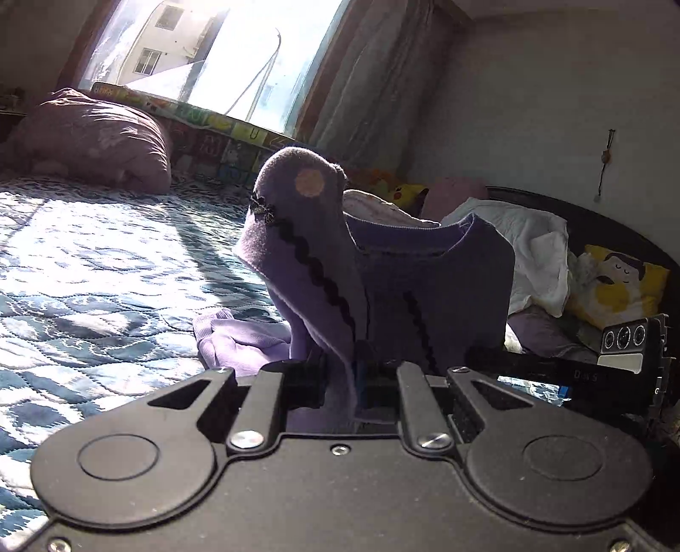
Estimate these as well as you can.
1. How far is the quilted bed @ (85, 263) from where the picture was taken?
0.352 m
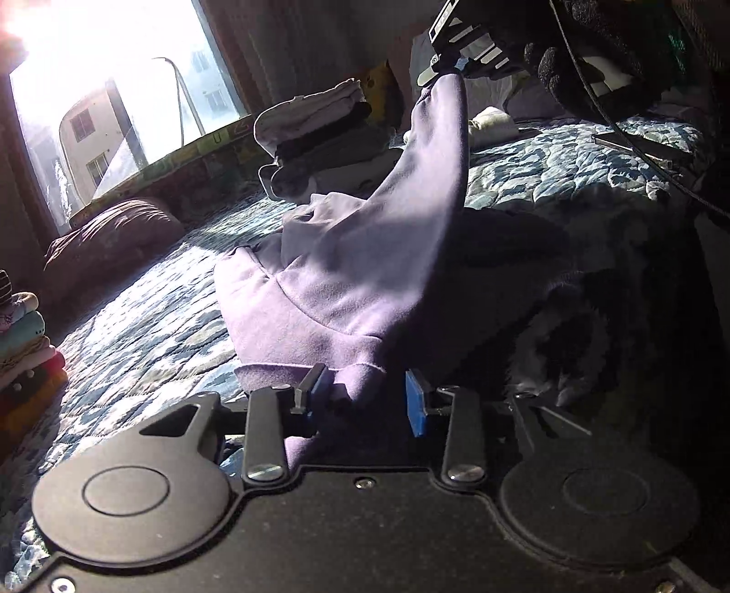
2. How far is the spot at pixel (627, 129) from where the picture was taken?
0.409 m
